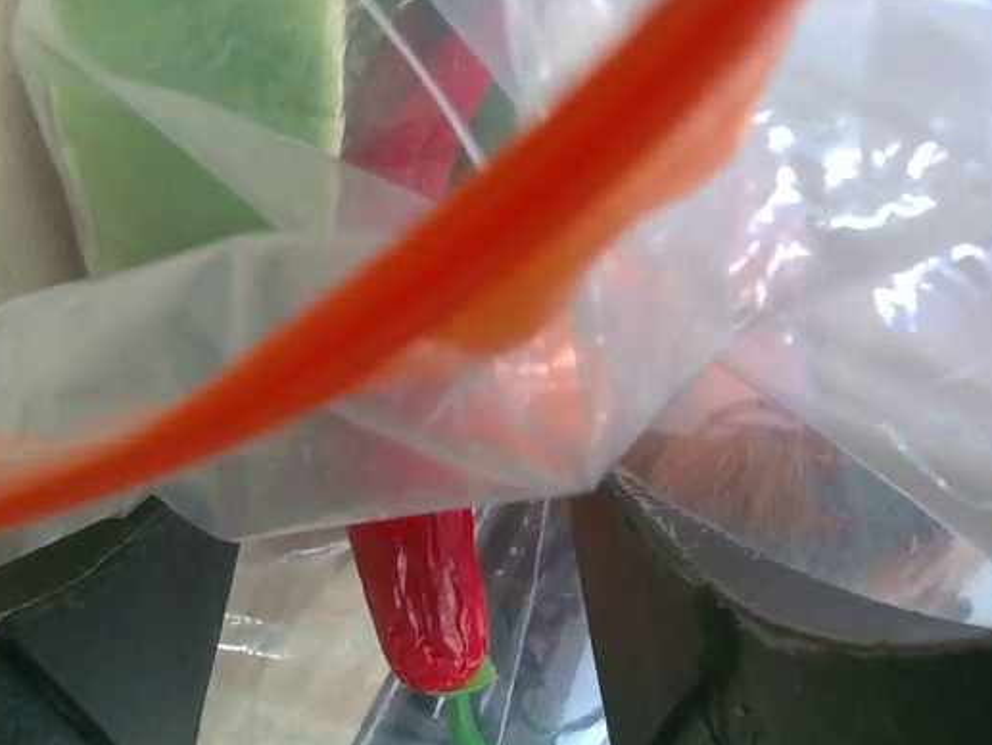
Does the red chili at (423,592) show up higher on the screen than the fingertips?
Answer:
no
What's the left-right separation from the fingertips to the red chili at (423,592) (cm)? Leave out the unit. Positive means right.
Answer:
+0.3
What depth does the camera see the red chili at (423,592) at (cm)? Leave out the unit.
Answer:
15.6
